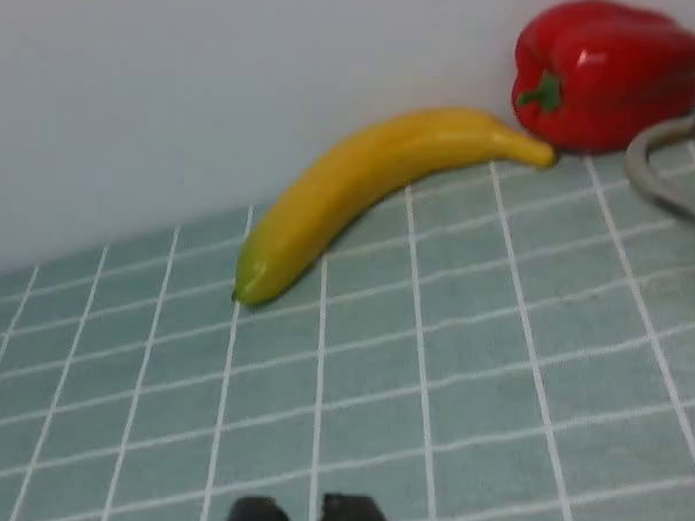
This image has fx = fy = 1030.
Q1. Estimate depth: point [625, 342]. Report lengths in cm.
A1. It's about 41.8 centimeters away.

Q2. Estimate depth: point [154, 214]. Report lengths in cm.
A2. It's about 60.6 centimeters away.

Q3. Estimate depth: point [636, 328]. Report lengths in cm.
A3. It's about 42.4 centimeters away.

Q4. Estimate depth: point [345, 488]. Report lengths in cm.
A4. It's about 39.4 centimeters away.

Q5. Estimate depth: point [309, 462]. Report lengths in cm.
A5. It's about 41.2 centimeters away.

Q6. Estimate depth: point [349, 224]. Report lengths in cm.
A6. It's about 55.1 centimeters away.

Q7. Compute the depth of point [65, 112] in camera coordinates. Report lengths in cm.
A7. Close to 56.2 centimeters.

